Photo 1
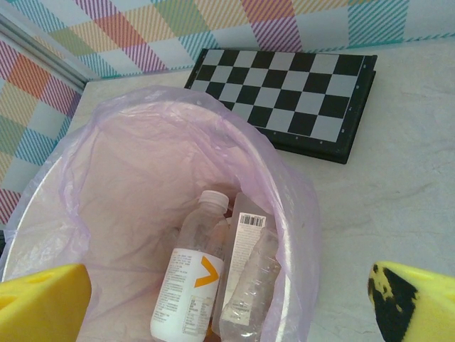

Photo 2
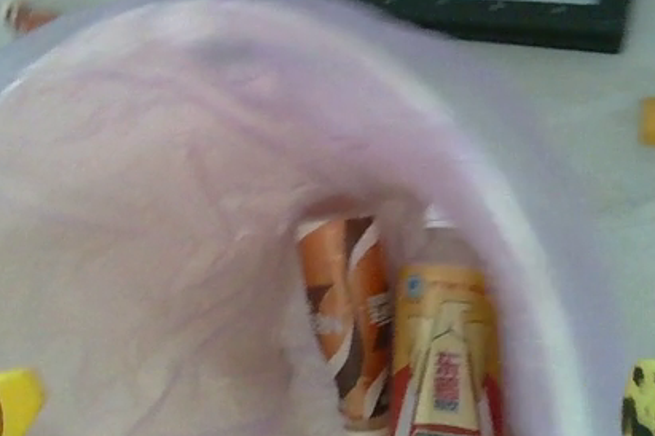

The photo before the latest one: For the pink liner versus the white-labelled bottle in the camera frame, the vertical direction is up.
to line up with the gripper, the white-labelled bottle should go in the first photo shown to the right.
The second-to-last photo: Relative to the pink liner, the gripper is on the right.
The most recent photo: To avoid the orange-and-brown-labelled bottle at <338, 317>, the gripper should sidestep left.
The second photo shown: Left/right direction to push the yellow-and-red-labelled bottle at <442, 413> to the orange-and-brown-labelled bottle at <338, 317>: left.
